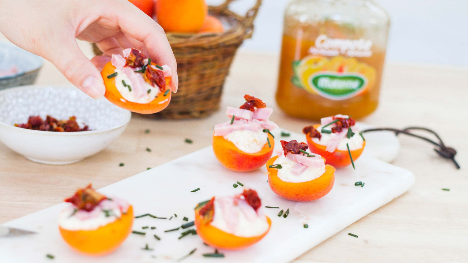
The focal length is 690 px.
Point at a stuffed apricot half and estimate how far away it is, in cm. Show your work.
Position in the image: (232, 221)
Opposite edges: (195, 223), (268, 218)
Span in pixels = √((268 − 195)² + (223 − 218)²) = 73 px
Actual span ≈ 4.4 cm
Distance = focal length × actual span ÷ span in pixels = 690 × 4.4 ÷ 73 = 41.6 cm
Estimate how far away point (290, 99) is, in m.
0.686
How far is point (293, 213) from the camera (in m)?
0.471
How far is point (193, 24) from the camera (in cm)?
63.1
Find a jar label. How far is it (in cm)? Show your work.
Position in the image: (333, 76)
Opposite edges: (294, 72), (373, 80)
Span in pixels = √((373 − 294)² + (80 − 72)²) = 79 px
Actual span ≈ 7.6 cm
Distance = focal length × actual span ÷ span in pixels = 690 × 7.6 ÷ 79 = 66.4 cm
